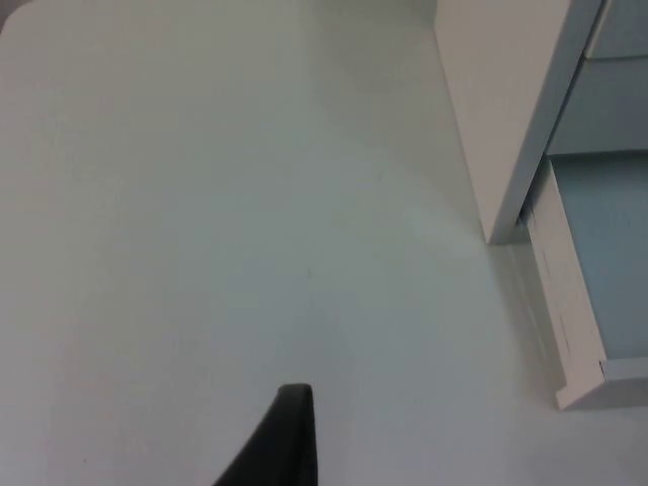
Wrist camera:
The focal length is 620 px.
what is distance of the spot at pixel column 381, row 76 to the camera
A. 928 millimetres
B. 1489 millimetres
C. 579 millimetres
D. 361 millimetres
C
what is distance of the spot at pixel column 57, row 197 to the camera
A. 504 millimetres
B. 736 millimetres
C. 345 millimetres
A
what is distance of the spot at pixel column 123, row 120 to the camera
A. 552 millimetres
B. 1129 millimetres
A
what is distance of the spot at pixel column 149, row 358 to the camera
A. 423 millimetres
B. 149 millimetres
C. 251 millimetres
A
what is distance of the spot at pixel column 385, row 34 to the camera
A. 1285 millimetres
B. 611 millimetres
B
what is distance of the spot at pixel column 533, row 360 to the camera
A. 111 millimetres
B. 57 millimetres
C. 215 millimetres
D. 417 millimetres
D
